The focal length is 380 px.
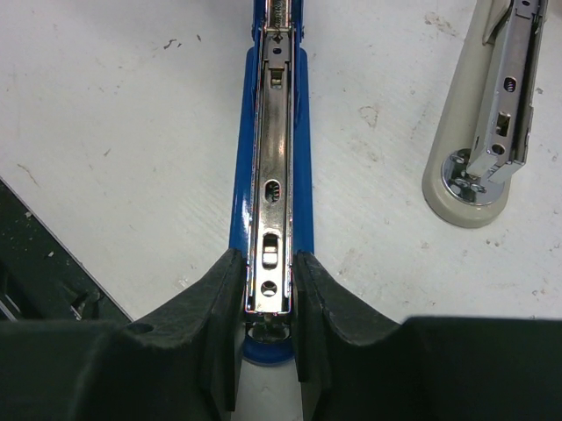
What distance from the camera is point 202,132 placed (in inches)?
7.35

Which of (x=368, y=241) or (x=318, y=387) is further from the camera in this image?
(x=368, y=241)

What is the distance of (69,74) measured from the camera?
0.648ft

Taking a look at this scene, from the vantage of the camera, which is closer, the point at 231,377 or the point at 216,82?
the point at 231,377

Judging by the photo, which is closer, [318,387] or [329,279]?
[318,387]

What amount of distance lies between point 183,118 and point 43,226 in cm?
8.1

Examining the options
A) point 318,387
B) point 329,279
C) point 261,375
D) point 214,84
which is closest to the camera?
point 318,387

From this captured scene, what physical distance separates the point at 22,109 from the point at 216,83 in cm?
9.8

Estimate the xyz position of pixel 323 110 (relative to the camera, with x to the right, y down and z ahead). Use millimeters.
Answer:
(22, -51, 194)

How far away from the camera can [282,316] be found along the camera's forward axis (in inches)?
5.27

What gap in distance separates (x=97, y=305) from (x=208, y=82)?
12.1cm

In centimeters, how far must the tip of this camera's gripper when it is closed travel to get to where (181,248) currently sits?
4.1

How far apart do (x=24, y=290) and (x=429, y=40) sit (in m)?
0.240

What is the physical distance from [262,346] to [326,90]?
13.0 centimetres

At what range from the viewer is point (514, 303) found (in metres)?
0.161

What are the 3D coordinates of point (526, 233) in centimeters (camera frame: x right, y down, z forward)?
(11.1, 1.1, 17.3)

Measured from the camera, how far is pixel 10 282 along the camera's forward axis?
162 millimetres

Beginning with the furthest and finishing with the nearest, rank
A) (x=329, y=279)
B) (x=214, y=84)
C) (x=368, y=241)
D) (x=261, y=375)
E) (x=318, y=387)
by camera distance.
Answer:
(x=214, y=84) → (x=368, y=241) → (x=261, y=375) → (x=329, y=279) → (x=318, y=387)

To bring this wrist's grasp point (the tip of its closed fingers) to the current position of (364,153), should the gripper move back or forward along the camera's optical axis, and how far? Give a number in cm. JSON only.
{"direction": "forward", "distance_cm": 3.6}

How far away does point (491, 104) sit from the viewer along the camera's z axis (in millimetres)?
167

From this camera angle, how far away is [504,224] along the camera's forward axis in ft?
0.572

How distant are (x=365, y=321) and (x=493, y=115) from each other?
0.129 meters

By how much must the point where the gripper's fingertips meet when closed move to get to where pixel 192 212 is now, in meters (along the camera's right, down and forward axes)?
(-0.035, -0.017, 0.022)

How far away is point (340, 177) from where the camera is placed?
0.180 metres

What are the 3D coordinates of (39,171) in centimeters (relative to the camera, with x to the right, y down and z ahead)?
(-11.3, -1.8, 17.6)

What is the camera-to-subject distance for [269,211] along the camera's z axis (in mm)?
146

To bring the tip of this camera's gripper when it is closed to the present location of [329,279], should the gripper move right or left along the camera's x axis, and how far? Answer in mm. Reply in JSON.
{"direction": "right", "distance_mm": 19}
